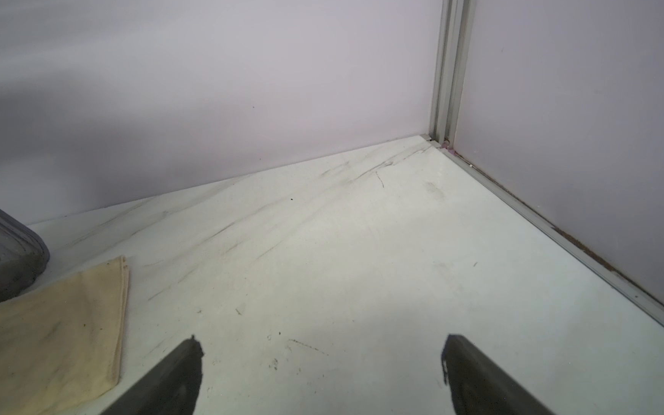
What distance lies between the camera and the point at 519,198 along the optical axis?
1.154 feet

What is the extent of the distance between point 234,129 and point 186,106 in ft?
0.234

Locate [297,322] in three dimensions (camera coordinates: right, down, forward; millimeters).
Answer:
(-28, 87, 207)

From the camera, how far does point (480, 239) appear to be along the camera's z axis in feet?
0.841

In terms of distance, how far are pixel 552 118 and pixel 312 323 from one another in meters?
0.319

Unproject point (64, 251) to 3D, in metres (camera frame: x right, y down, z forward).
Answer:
(-0.333, 0.051, 0.302)

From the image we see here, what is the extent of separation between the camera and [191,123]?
37.7cm

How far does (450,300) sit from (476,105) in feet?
0.988

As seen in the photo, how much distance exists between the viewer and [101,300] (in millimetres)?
228

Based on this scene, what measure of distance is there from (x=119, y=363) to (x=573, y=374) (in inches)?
12.43

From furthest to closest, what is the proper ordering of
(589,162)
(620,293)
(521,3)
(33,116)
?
(33,116), (521,3), (589,162), (620,293)

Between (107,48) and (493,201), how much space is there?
500 millimetres

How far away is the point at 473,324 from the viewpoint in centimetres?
19.5

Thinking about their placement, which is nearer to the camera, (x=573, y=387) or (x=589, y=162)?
(x=573, y=387)

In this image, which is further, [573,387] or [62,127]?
[62,127]

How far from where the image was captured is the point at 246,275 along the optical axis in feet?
0.812

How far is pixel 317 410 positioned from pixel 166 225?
0.277m

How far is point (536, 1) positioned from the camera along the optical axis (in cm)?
26.8

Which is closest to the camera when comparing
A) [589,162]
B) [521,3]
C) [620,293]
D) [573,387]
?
[573,387]

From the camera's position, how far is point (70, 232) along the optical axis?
33.3cm

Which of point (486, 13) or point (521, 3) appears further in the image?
point (486, 13)

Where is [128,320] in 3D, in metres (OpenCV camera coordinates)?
(-0.182, 0.094, 0.220)

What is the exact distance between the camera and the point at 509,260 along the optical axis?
23.4 centimetres
